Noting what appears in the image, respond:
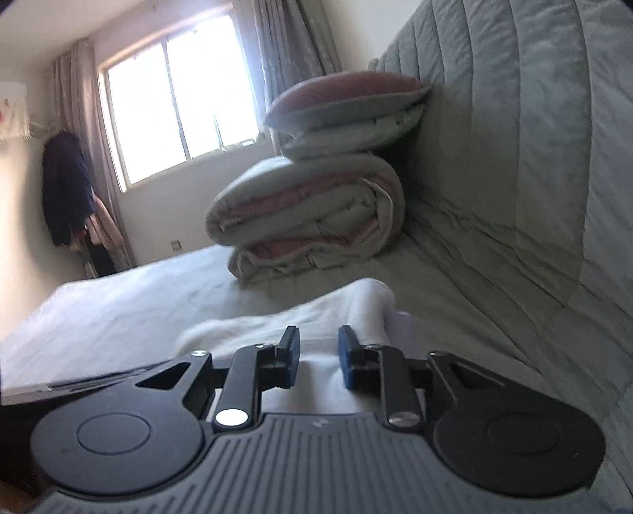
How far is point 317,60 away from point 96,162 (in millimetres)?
2085

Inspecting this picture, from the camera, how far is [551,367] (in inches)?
9.10

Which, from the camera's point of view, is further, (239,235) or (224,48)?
(224,48)

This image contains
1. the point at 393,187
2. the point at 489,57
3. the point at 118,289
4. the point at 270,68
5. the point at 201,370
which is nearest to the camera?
the point at 201,370

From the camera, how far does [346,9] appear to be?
1299mm

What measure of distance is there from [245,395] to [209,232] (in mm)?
734

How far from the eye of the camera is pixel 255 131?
2222 millimetres

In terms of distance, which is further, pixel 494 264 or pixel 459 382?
pixel 494 264

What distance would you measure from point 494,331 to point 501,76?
0.401 m

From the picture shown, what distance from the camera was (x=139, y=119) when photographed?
2064mm

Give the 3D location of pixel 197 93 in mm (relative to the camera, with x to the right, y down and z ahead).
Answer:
(-1029, -1424, 2051)

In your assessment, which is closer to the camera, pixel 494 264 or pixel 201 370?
pixel 201 370

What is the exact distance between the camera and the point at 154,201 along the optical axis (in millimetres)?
2217

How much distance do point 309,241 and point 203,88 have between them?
2133mm

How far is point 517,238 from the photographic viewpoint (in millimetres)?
372

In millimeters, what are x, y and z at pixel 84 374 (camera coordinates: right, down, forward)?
(-538, 259, 476)

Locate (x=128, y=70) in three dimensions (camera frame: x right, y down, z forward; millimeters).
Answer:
(-1765, -1764, 1863)

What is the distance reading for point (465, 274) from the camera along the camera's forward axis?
17.70 inches

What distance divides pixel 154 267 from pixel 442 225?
1215 mm

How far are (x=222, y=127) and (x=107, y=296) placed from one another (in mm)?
1759

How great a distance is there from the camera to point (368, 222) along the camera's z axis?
0.728 meters

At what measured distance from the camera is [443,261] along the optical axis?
525mm

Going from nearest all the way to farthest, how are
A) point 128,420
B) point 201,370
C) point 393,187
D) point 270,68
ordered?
point 128,420 < point 201,370 < point 393,187 < point 270,68
